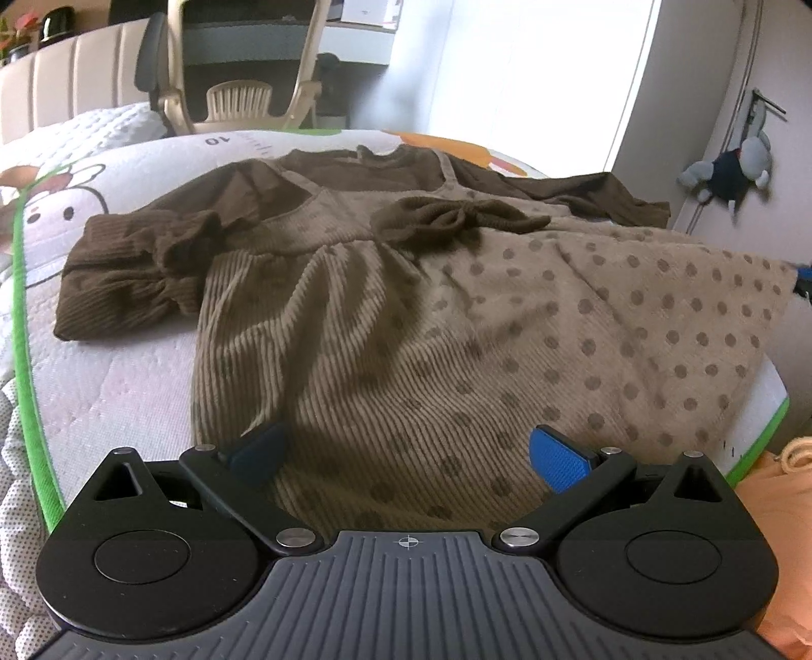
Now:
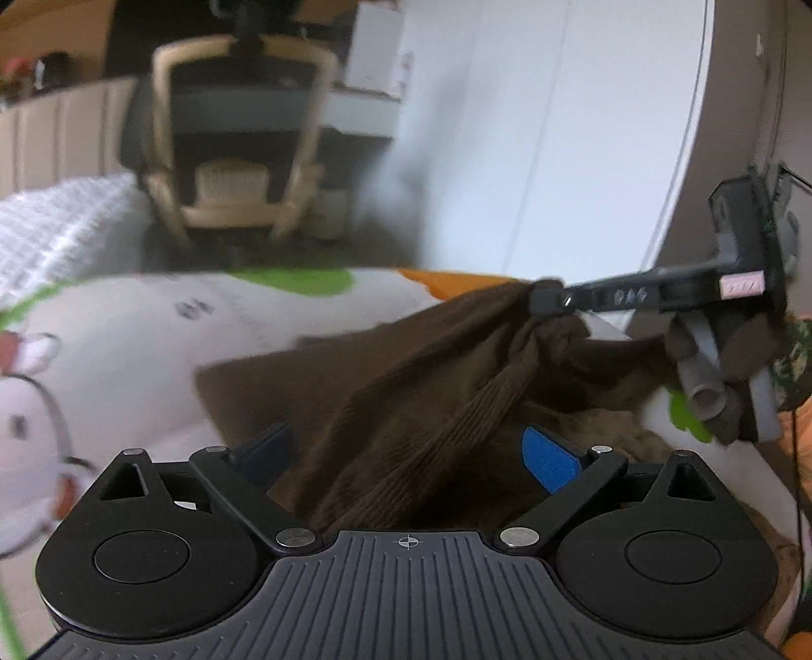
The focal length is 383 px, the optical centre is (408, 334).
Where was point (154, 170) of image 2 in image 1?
[167, 93]
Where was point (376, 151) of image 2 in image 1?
[372, 77]
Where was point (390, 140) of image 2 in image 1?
[384, 67]
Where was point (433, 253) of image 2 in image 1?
hidden
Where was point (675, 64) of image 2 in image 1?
out of view
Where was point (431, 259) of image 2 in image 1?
hidden
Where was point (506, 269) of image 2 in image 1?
hidden
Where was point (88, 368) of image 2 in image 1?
[133, 175]
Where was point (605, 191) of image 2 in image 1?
[572, 95]
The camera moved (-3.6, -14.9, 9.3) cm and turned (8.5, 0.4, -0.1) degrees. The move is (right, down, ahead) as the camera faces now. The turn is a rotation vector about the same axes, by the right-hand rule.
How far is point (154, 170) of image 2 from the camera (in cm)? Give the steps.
Same point in image 1: (167, 93)
Lens distortion: too large to triangulate
Depth ~ 77.1 cm
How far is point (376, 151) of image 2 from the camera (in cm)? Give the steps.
Same point in image 1: (372, 77)
Lens distortion: too large to triangulate
Depth ~ 155.7 cm
